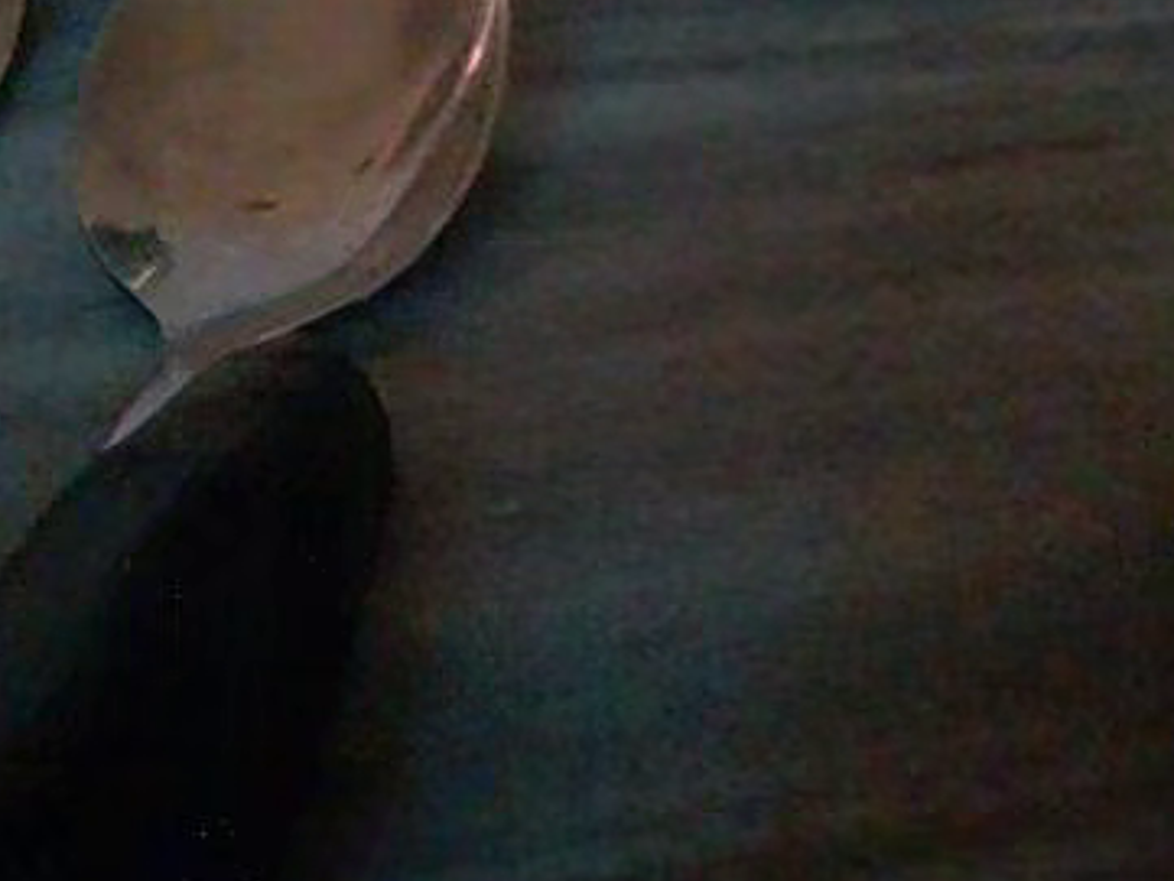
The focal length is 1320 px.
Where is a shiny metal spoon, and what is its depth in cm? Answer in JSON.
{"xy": [294, 76], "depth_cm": 12.1}
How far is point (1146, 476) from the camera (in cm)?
10.1
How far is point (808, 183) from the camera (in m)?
0.124
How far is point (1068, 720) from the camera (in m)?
0.090
